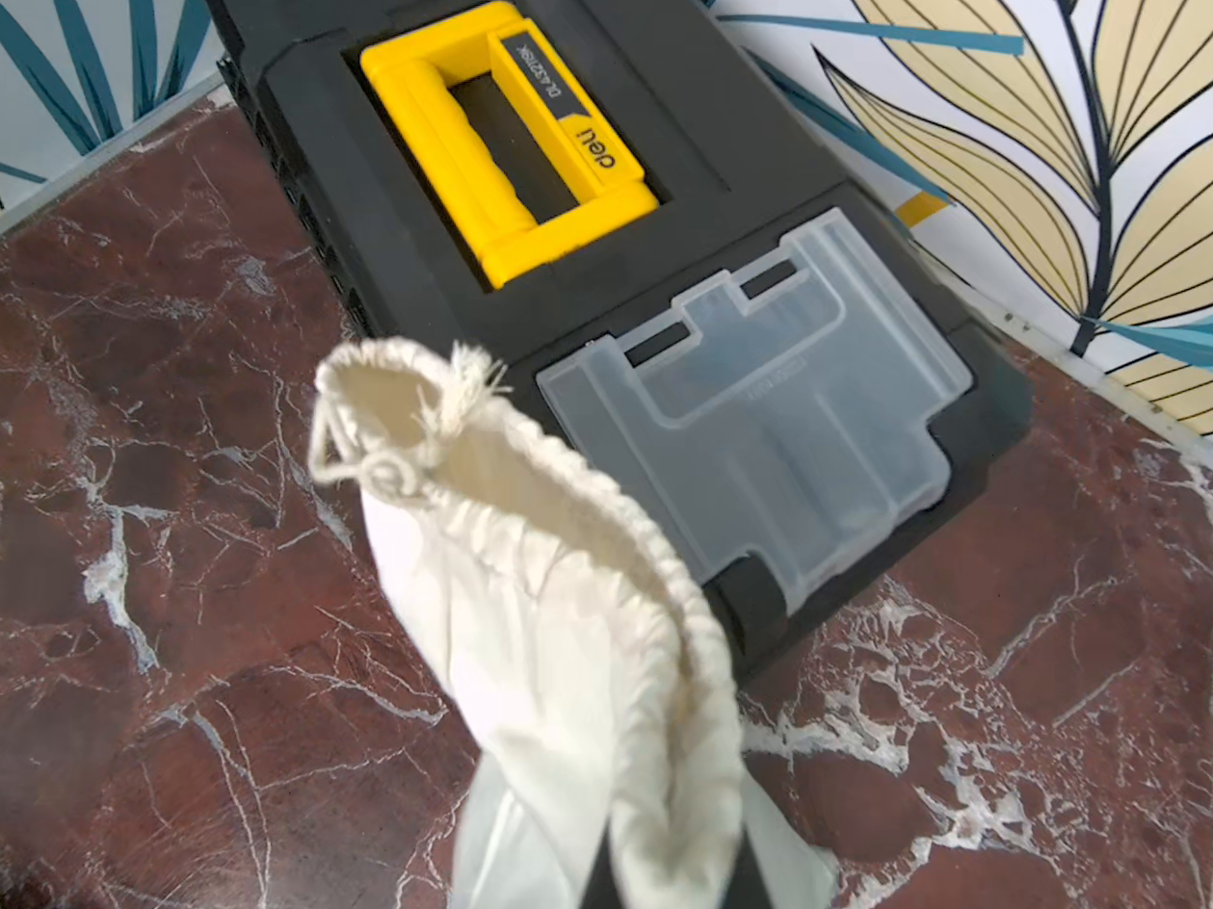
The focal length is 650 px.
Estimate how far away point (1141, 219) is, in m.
0.388
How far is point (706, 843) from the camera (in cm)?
7.2
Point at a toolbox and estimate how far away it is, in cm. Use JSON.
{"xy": [662, 129], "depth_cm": 25.9}
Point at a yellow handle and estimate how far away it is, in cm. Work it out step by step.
Location: (450, 119)
Edges: (427, 179), (581, 86)
Size in pixels = sqrt((581 - 427)^2 + (179 - 86)^2) = 180 px
Actual size ≈ 7.2 cm
Distance from the camera = focal length * actual size / size in pixels = 650 * 7.2 / 180 = 26.0 cm
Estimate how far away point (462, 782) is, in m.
0.323
